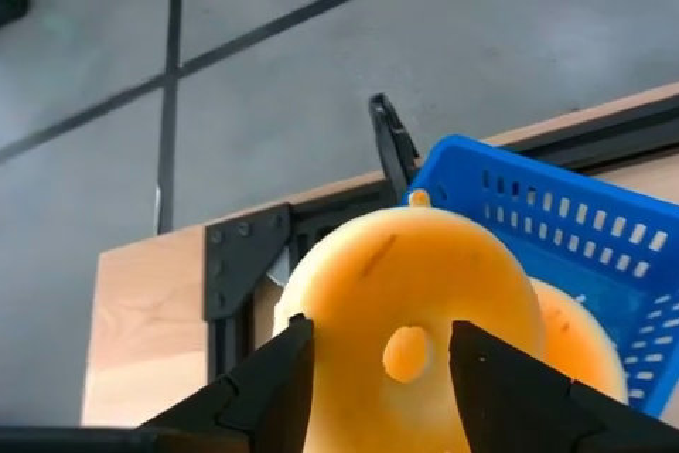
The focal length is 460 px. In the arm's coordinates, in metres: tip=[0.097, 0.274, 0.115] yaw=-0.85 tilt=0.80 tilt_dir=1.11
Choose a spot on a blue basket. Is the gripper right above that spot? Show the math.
Blue basket: pixel (617, 241)
Going straight down, the gripper lands at: (383, 341)
Offset right in the image ≈ 0.073 m
Offset up in the image ≈ 0.052 m
Image right, in the arm's axes = (cos(yaw), sin(yaw)) = (cos(-0.85), sin(-0.85)) = (0.660, -0.751)
Image up, in the arm's axes = (-sin(yaw), cos(yaw)) = (0.751, 0.660)
Move = offset right × image right + offset up × image up = 0.073 × (0.660, -0.751) + 0.052 × (0.751, 0.660) = (0.087, -0.021) m
Goal = tip + move = (0.097, 0.274) + (0.087, -0.021) = (0.184, 0.253) m
Length of the move = √(0.087² + (-0.021)²) = 0.089 m
Lined up (within 0.02 m)? 0.089 ≥ 0.02, so no
